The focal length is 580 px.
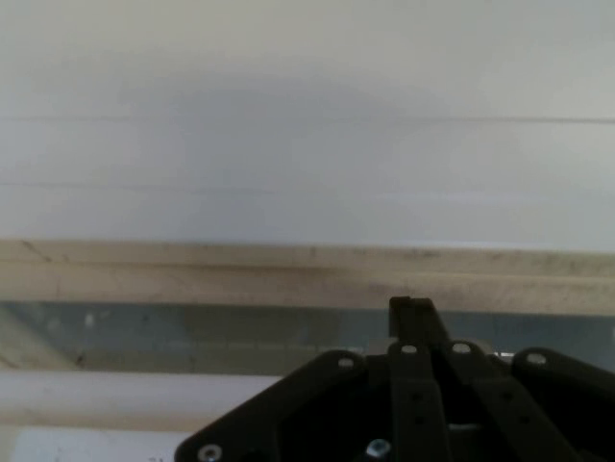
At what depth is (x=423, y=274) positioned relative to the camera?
0.668 ft

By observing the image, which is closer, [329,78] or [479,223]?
[479,223]

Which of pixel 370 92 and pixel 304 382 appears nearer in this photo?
pixel 304 382

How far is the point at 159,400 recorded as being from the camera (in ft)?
0.605

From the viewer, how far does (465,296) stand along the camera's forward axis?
21.6 centimetres

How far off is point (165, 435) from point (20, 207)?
91mm

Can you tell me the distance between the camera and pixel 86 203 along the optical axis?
0.200 meters

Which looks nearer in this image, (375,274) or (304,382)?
(304,382)

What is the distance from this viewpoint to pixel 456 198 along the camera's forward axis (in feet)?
0.650

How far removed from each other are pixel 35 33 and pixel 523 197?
0.201 m

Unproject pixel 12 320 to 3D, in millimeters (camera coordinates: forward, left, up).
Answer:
(290, 146, -45)

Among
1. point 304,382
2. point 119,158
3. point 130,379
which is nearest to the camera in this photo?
point 304,382

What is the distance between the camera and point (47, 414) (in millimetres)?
185

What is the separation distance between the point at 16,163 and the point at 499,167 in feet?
0.558

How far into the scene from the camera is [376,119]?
0.215m

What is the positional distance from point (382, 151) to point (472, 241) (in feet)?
0.148

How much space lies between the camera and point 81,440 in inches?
18.67

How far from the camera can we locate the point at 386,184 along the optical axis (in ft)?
0.661

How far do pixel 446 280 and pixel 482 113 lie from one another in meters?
0.063

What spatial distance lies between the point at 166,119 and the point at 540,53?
0.146 metres

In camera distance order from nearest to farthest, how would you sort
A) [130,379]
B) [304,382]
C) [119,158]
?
[304,382] → [130,379] → [119,158]

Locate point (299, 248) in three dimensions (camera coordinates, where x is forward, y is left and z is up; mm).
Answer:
(193, 3, -6)

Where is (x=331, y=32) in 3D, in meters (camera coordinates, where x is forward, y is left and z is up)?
(0.236, -0.009, 0.080)
